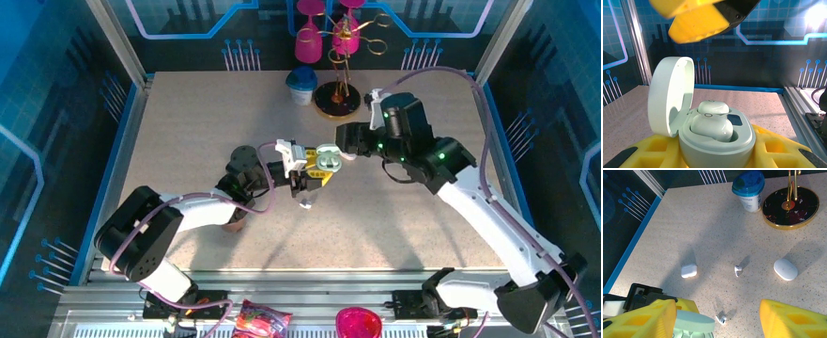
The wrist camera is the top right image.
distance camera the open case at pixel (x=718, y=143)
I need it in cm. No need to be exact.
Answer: 6 centimetres
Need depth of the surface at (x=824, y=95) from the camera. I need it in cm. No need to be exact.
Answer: 32 centimetres
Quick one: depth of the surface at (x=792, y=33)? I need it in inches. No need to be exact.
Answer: 22 inches
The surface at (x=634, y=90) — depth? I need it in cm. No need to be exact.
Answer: 68 centimetres
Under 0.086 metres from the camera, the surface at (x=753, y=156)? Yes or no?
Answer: yes
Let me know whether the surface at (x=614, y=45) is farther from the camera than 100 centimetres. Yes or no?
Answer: no
